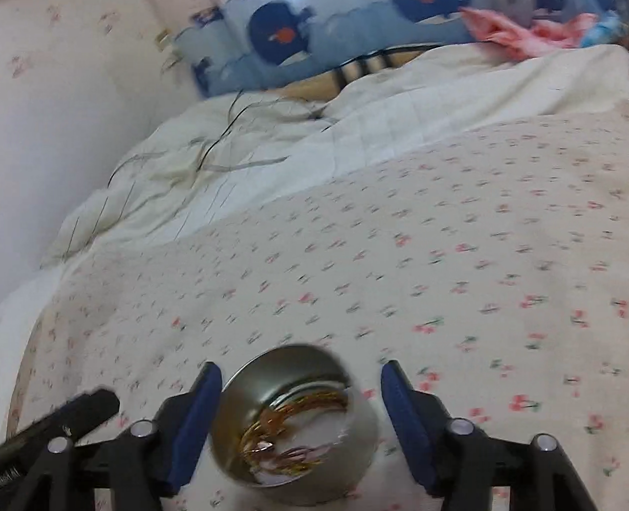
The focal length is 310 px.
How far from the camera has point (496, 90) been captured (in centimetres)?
43.6

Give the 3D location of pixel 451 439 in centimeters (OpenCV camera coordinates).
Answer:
(3.8, 4.8, 6.6)

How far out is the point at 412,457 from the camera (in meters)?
0.073

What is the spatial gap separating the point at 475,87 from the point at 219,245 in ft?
1.768

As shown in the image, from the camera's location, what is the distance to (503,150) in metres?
0.321

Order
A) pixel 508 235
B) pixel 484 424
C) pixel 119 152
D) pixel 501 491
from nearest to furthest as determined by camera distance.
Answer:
pixel 501 491 < pixel 484 424 < pixel 508 235 < pixel 119 152

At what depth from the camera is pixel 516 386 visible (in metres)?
0.139

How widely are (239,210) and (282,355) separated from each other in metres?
0.377

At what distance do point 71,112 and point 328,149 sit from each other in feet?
3.045

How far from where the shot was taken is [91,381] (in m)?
0.320

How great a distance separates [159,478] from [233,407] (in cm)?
14.0

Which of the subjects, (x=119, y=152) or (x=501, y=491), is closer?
(x=501, y=491)

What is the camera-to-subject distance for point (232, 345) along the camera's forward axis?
27.7 centimetres

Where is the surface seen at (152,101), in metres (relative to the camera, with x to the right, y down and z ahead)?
(-0.606, -0.615, 0.965)

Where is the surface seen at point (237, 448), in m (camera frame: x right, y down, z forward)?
(-0.051, 0.127, 0.171)

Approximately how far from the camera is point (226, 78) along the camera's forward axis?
0.886m

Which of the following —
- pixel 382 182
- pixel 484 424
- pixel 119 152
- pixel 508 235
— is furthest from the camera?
pixel 119 152

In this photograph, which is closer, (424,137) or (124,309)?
(124,309)

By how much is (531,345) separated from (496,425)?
2.23 inches

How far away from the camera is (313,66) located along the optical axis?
848 millimetres

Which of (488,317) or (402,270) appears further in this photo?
(402,270)

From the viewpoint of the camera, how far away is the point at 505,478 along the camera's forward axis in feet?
0.184

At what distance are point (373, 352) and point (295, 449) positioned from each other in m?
0.089
